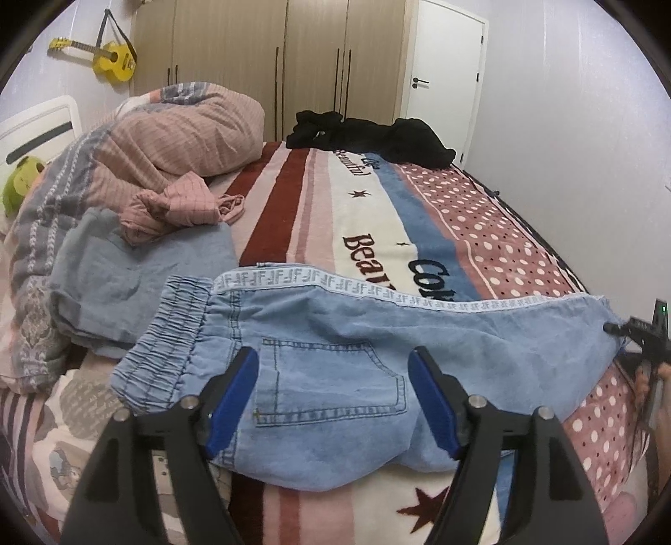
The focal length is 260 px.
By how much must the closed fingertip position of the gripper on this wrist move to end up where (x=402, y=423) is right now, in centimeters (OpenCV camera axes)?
(5.1, 7.0, 3.5)

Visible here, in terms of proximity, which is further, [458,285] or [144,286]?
[458,285]

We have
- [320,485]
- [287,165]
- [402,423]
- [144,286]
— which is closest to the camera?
[320,485]

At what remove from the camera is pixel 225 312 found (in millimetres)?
255

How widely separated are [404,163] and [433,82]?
1994 millimetres

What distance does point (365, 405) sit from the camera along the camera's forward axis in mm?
174

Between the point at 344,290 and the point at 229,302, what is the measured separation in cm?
12.7

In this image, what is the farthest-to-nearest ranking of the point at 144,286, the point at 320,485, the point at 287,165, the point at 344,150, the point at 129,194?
1. the point at 344,150
2. the point at 287,165
3. the point at 129,194
4. the point at 144,286
5. the point at 320,485

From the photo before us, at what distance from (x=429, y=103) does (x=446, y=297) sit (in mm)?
2607

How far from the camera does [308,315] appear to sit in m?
0.260

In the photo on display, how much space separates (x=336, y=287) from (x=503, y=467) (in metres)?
0.267

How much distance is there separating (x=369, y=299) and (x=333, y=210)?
0.312 m

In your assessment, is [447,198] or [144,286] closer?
[144,286]

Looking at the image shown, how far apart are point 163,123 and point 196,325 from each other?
1.566 feet

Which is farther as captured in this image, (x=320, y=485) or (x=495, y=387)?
(x=495, y=387)

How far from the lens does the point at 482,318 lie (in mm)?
286

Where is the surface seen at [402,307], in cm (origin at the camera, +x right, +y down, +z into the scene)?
(7.5, 2.8, 27.0)

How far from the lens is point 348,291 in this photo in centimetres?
27.5

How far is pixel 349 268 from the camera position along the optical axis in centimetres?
38.9

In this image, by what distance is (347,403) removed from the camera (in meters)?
0.173

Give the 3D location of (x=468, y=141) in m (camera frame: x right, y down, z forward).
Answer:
(1.523, -1.586, 2.287)

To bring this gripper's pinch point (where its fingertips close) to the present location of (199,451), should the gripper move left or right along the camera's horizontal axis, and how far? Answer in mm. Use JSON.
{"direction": "left", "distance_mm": 38}

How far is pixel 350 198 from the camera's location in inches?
22.77

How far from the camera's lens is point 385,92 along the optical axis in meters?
1.511

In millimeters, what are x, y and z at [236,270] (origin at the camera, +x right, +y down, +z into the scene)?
(-114, -14, 287)

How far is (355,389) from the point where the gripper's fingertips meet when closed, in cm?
9.1

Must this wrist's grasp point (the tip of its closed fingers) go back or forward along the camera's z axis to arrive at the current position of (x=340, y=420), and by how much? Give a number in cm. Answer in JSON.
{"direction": "forward", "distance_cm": 3.2}
